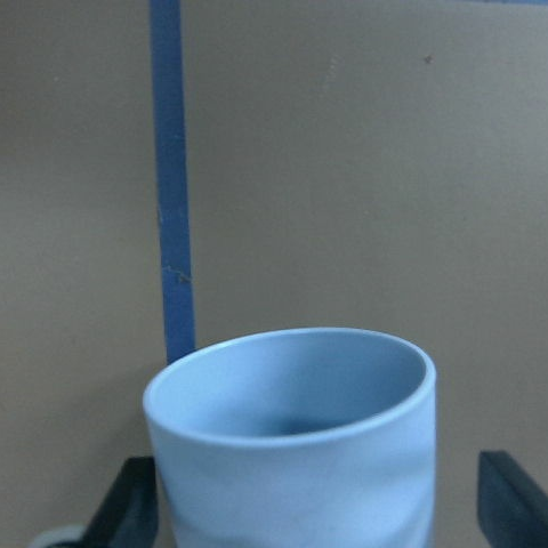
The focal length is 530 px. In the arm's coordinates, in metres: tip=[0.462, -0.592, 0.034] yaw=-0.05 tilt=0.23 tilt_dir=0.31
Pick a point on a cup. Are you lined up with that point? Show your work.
Cup: pixel (295, 457)
Going straight down, the gripper lands at: (313, 466)
Gap right in the image ≈ -0.016 m
Gap up in the image ≈ 0.019 m
Image right, in the arm's axes = (cos(yaw), sin(yaw)) = (cos(-0.05), sin(-0.05)) = (0.999, -0.050)
Image up, in the arm's axes = (-sin(yaw), cos(yaw)) = (0.050, 0.999)
Move = gap right × image right + gap up × image up = -0.016 × (0.999, -0.050) + 0.019 × (0.050, 0.999) = (-0.015, 0.020) m
Goal = tip + move = (0.462, -0.592) + (-0.015, 0.020) = (0.447, -0.572) m
Distance to move = √((-0.015)² + 0.020²) = 0.025 m
Lined up (within 0.02 m)? 0.025 ≥ 0.02, so no
